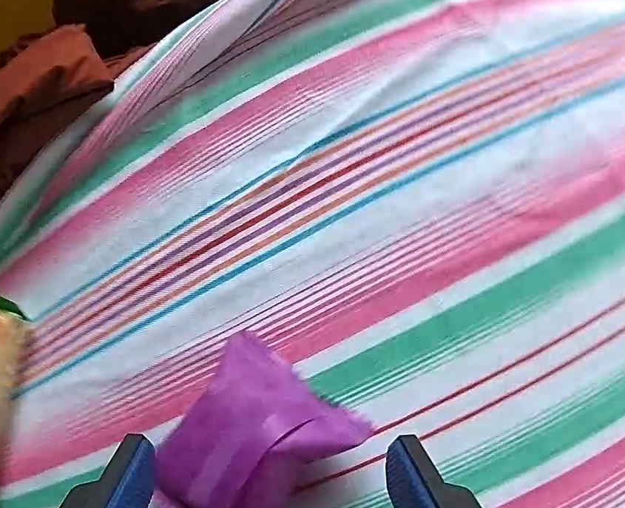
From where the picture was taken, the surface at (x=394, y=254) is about 149 mm away.
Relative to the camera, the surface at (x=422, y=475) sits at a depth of 89 mm.
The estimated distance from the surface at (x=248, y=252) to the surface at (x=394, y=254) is 52 mm.
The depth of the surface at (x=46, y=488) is 151 mm.
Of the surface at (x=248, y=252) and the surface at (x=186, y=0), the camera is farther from the surface at (x=186, y=0).
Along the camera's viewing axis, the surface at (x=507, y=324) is 131 mm out.
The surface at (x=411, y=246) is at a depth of 148 mm.
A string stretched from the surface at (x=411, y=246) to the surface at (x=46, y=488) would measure 178 mm.
